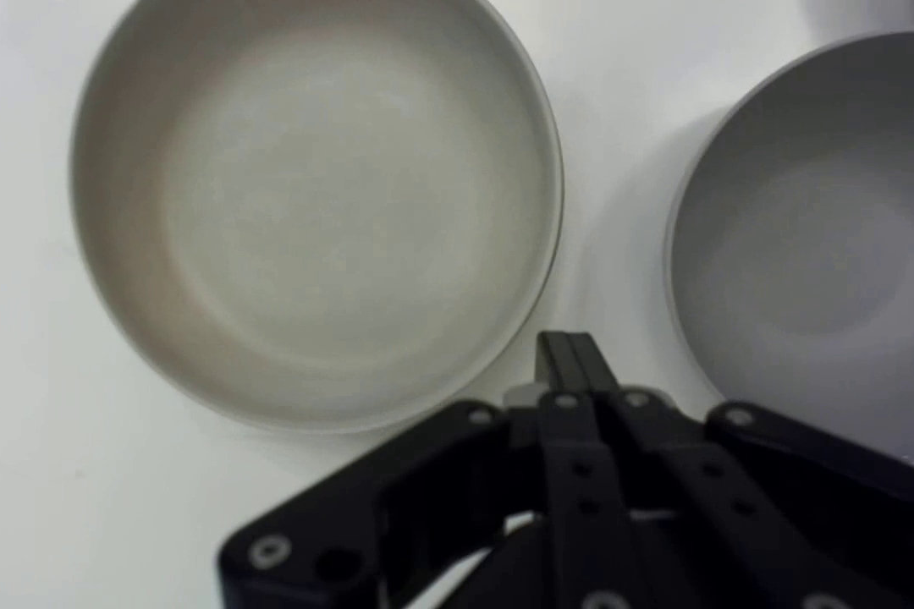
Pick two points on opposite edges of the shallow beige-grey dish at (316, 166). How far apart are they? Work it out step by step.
Actual size ≈ 21.4 cm
Edges: (74, 215), (560, 215)
Size in the image = 560 - 74 = 486 px
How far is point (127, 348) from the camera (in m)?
0.359
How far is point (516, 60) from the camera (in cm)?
26.0
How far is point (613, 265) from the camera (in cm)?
32.1
